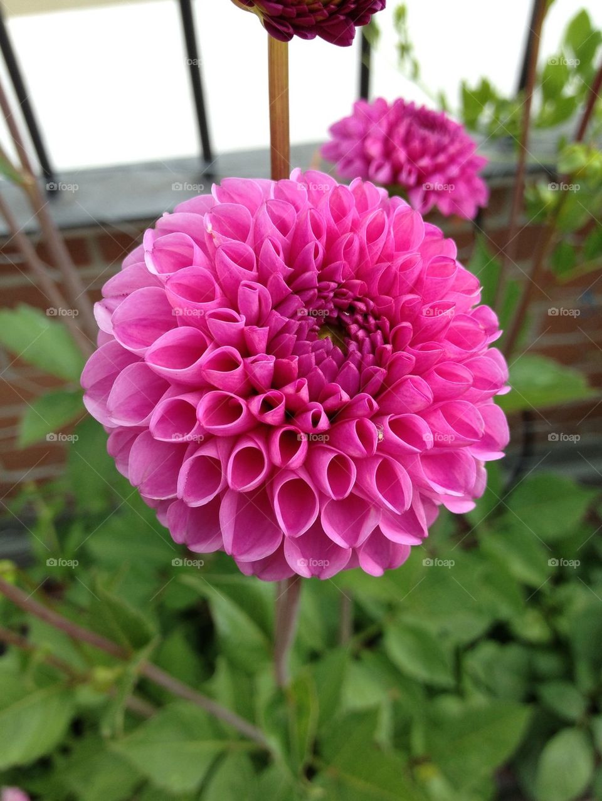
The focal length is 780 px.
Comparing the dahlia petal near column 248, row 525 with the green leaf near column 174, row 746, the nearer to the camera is the dahlia petal.
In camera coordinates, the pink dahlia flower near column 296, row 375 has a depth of 18.6 centimetres.
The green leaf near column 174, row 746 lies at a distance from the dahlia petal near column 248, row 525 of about 16.2 centimetres.
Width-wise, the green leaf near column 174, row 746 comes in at 4.5 centimetres.
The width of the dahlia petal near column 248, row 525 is 1.6 centimetres.
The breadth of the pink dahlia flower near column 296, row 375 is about 10.0 centimetres.
